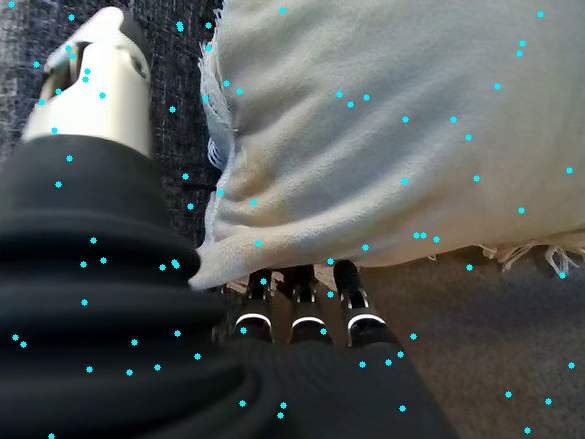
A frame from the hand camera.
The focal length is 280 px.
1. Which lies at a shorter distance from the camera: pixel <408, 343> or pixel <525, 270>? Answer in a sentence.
For pixel <408, 343> versus pixel <525, 270>, closer to the camera is pixel <525, 270>.
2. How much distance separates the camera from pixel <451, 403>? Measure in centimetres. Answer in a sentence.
From the lens, pixel <451, 403> is about 31.4cm away.
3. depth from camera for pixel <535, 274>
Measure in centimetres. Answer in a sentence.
The camera sees pixel <535, 274> at a depth of 28.1cm.
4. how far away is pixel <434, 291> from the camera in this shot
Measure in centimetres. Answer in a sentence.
The range from the camera to pixel <434, 291> is 32.8cm.
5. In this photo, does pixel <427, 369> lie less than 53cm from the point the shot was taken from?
yep
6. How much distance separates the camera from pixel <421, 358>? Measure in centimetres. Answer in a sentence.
By my estimate, pixel <421, 358> is 33.3cm from the camera.
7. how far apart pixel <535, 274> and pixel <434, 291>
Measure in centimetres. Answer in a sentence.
Pixel <434, 291> lies at a distance from pixel <535, 274> of about 9.0cm.
